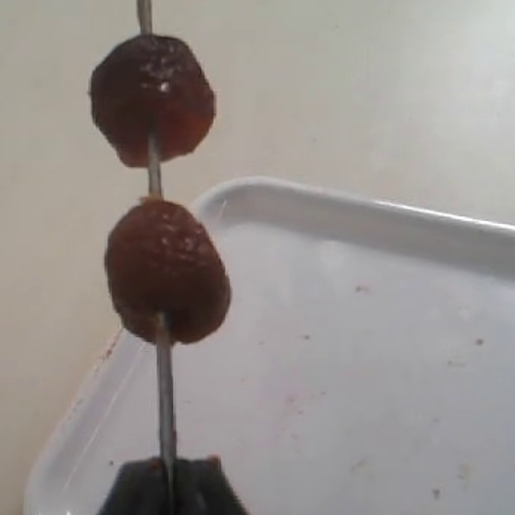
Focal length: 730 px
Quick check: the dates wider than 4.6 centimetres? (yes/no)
no

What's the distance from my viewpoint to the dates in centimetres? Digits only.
13.2

